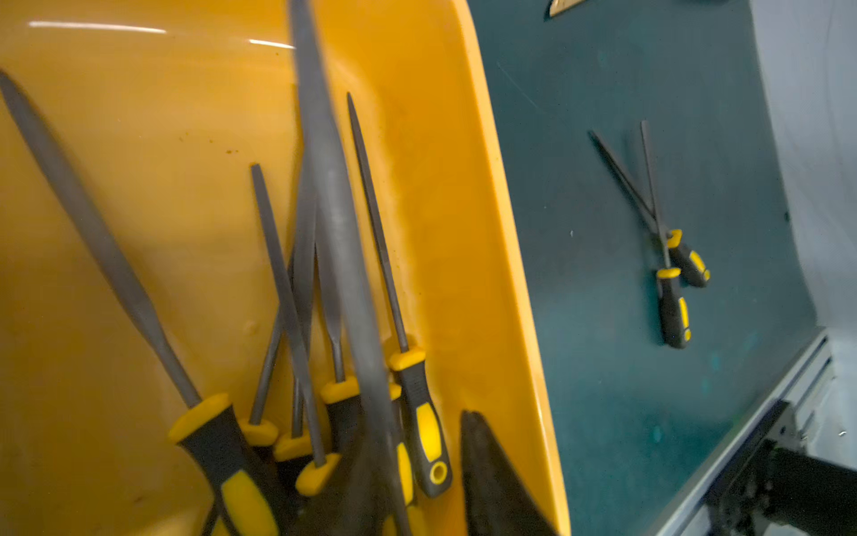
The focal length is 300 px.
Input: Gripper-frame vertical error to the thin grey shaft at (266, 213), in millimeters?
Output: up by 51 mm
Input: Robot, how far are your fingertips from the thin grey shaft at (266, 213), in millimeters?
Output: 95 mm
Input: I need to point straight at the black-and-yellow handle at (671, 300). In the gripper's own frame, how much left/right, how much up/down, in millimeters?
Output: right by 197 mm / down by 46 mm
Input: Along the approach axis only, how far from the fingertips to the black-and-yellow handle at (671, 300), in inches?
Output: 5.4 in
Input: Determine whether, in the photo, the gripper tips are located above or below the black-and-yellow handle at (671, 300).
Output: below
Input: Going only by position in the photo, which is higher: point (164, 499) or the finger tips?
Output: the finger tips
